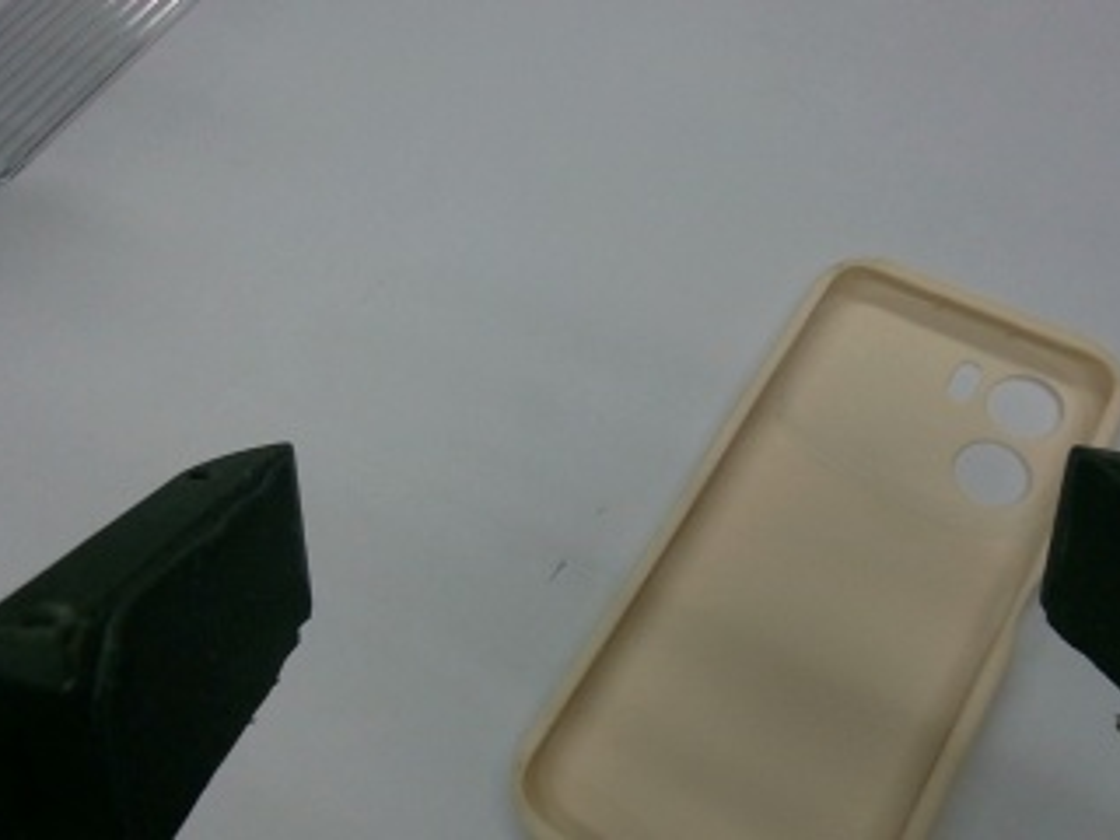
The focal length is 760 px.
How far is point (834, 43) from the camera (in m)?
0.259
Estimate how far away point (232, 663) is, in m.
0.071
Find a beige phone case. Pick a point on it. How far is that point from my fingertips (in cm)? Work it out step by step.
Where the fingertips would meet: at (663, 477), depth ≈ 11.2 cm
Beige phone case: at (768, 708), depth ≈ 16.9 cm
Forward = object depth - fingertip depth = 16.9 - 11.2 = 5.7 cm
Right of the fingertips ≈ 2.8 cm
Down from the fingertips ≈ 5.6 cm
Total distance = sqrt(forward^2 + right^2 + down^2) = sqrt(5.7^2 + 2.8^2 + 5.6^2) = 8.5 cm
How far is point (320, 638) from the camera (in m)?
0.196
